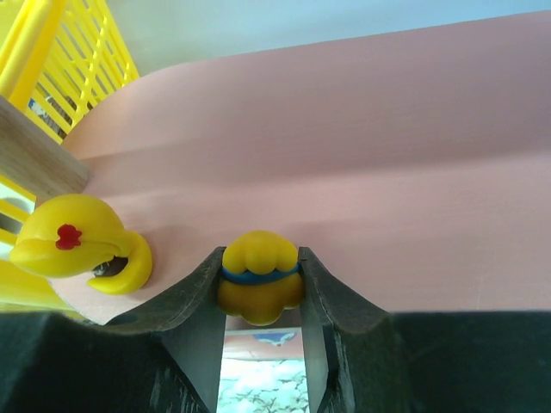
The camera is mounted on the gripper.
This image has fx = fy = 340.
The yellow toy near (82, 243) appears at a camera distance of 125 mm.
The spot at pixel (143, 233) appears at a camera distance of 174 mm.
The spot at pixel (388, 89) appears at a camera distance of 190 mm.
